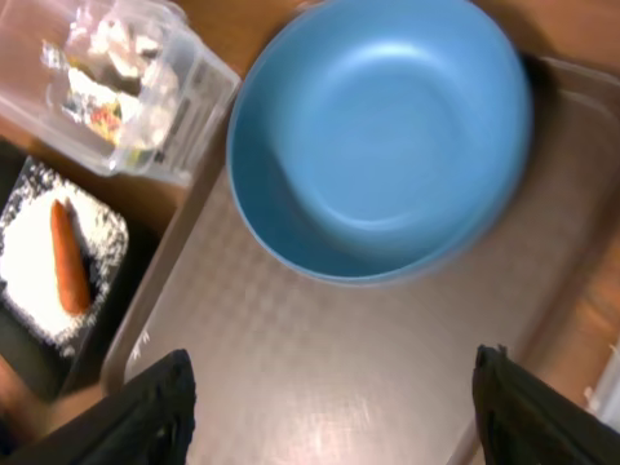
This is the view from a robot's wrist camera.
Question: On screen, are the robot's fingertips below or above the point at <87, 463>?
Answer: In the 2D image, the robot's fingertips are above the point at <87, 463>.

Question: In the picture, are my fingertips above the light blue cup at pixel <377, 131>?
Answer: No.

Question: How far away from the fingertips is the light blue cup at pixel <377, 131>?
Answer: It measures 25.2 cm.

